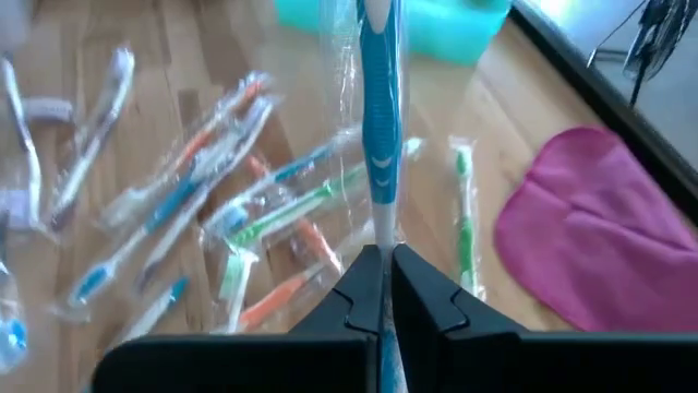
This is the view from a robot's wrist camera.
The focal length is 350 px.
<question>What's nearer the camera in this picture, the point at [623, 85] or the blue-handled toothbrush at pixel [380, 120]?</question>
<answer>Going with the blue-handled toothbrush at pixel [380, 120].</answer>
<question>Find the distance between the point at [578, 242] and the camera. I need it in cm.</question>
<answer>Roughly 28.0 cm from the viewpoint.</answer>
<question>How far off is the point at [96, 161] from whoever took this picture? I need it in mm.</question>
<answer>Maybe 291 mm.</answer>
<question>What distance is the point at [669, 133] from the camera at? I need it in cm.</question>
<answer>Approximately 156.6 cm.</answer>
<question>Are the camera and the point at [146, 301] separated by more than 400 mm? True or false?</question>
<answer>False.</answer>
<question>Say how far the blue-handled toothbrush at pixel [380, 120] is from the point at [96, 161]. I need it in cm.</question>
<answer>That's roughly 29.5 cm.</answer>
